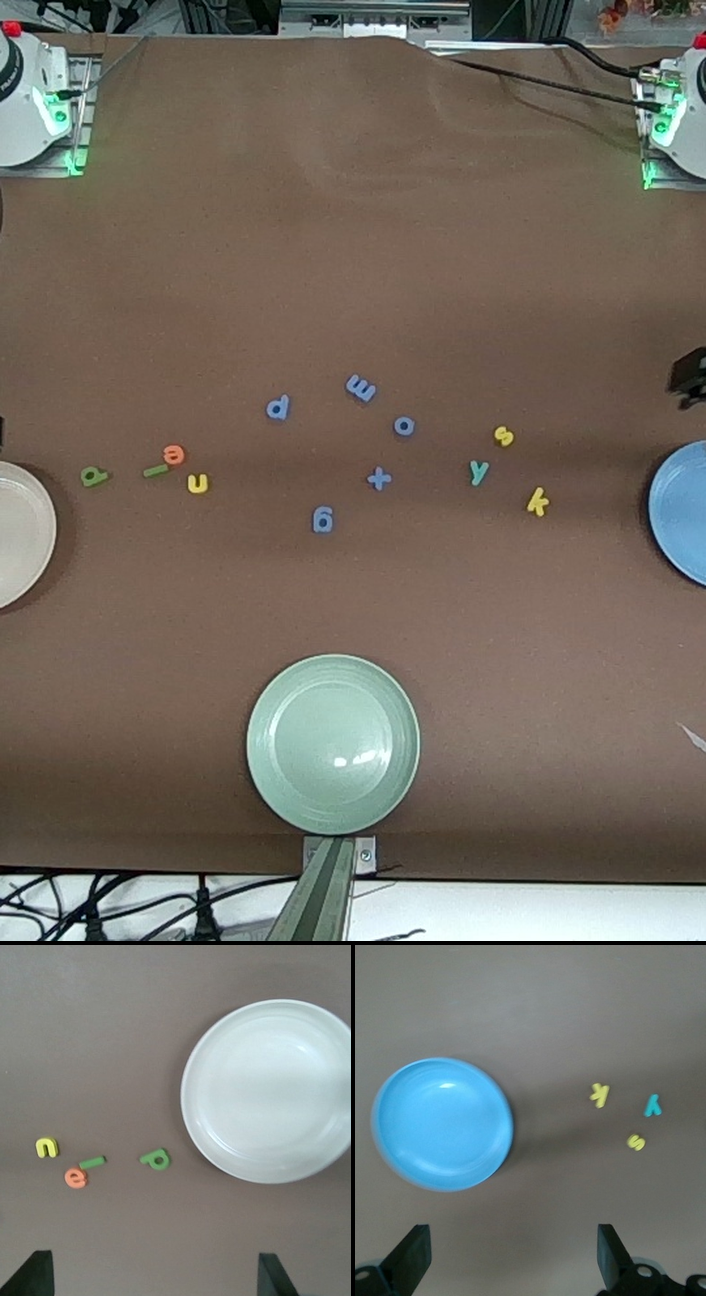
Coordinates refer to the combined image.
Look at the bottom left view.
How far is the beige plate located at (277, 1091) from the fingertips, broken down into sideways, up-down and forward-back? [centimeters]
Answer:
11.9 centimeters right, 7.9 centimeters up and 23.7 centimeters forward.
